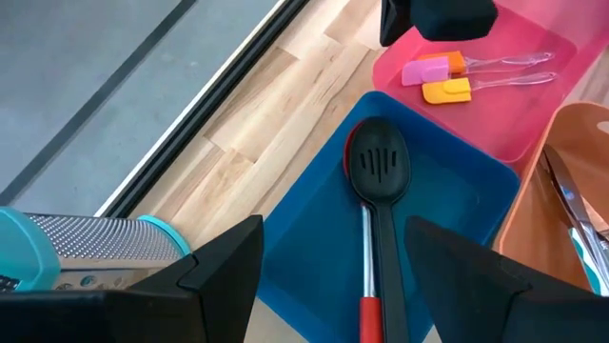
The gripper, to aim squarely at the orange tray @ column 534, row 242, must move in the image down.
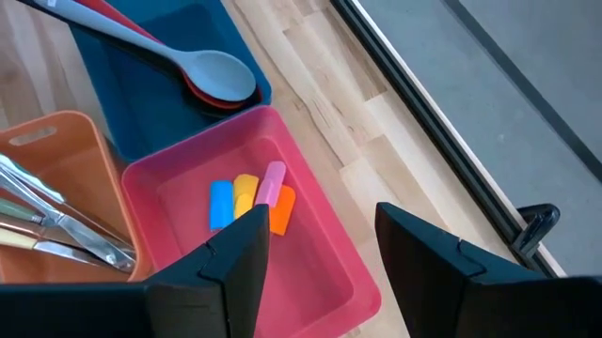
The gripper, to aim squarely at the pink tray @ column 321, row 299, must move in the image down.
